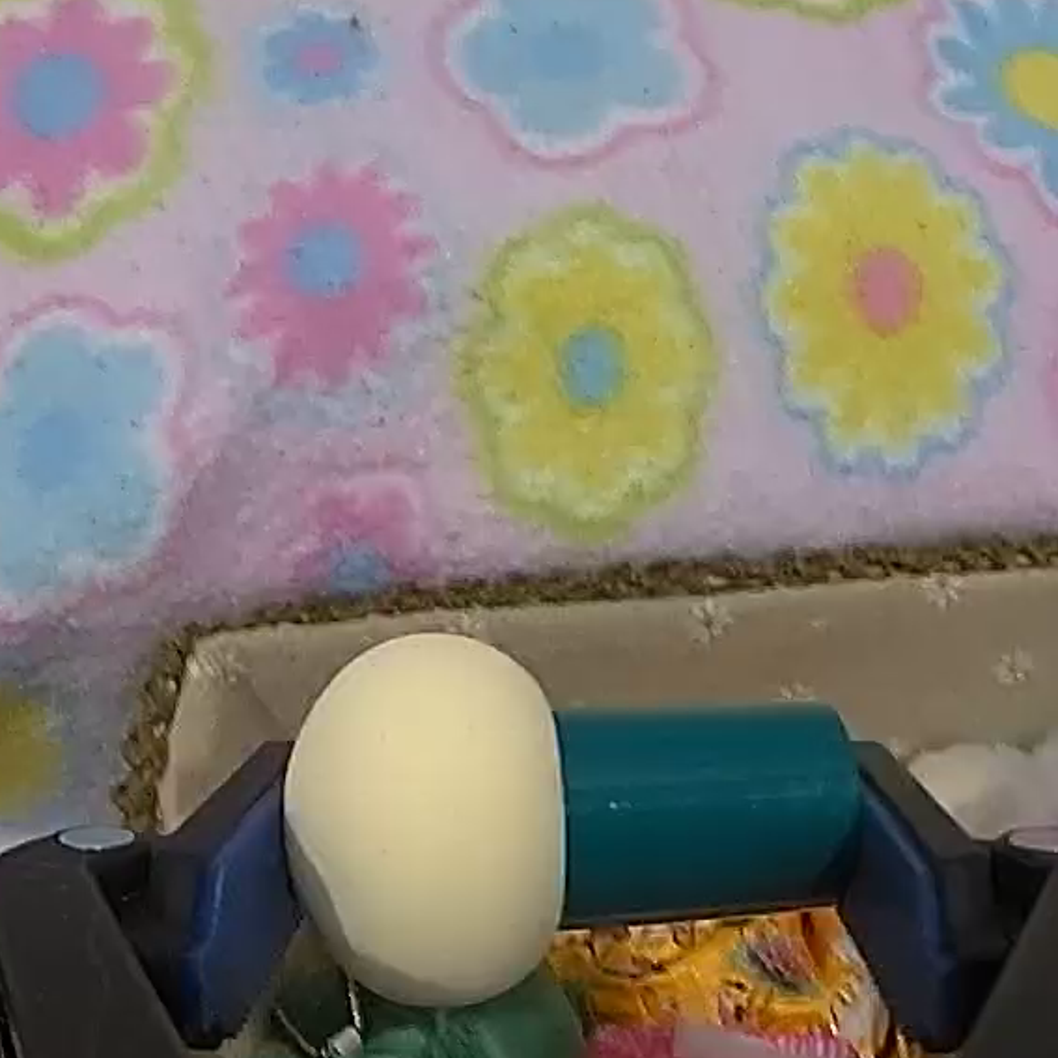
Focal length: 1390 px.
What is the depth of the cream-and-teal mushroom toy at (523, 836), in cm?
13.6
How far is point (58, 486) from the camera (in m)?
0.24
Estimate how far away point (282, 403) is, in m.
0.25
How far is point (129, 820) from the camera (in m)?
0.21
